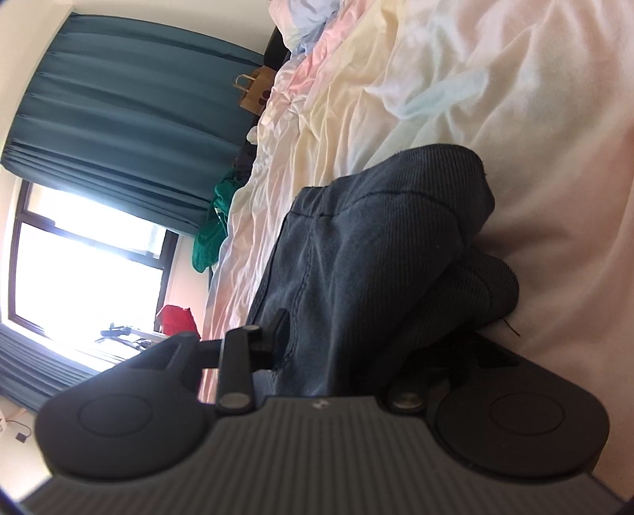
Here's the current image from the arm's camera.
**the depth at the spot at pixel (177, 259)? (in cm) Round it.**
180

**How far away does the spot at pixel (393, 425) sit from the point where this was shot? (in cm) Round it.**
5

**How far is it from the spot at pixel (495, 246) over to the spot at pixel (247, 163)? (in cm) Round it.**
139

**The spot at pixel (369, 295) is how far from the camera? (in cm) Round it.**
7

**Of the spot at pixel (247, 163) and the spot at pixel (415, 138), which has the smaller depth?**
spot at pixel (415, 138)

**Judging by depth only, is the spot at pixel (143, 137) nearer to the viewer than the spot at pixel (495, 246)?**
nope

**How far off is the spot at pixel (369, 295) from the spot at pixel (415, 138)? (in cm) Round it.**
15

